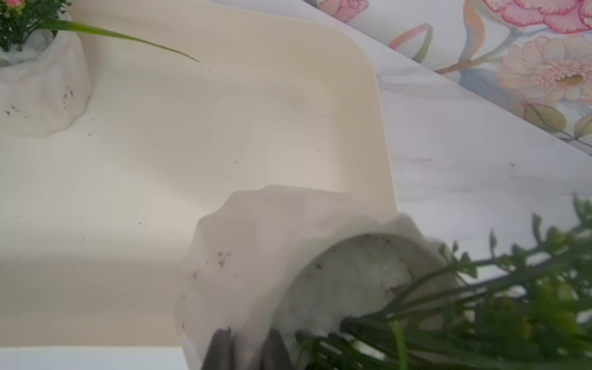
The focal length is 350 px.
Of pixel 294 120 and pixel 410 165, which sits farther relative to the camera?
pixel 410 165

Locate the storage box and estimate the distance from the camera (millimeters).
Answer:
[78,200], 272 millimeters

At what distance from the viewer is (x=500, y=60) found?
0.460 meters

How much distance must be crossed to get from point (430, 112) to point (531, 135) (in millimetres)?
151

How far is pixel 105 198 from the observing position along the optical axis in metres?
0.280

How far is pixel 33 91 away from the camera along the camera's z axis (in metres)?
0.227

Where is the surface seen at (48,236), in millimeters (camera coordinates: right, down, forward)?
(-195, 38, 257)

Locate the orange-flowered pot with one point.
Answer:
(257, 248)

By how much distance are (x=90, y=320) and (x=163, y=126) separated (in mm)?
161

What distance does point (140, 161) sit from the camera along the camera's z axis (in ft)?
0.981

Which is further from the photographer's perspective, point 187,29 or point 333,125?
point 333,125

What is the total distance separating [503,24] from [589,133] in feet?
0.692

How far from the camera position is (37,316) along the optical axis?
0.242 m

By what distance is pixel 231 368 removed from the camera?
84 mm

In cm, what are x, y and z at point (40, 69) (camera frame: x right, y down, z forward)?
(-18.0, -7.5, 21.9)

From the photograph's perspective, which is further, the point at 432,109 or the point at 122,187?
the point at 432,109

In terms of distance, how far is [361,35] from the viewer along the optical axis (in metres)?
0.452

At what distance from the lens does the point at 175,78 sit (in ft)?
1.092

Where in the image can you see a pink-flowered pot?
(23, 86)

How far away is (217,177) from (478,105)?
0.358 meters
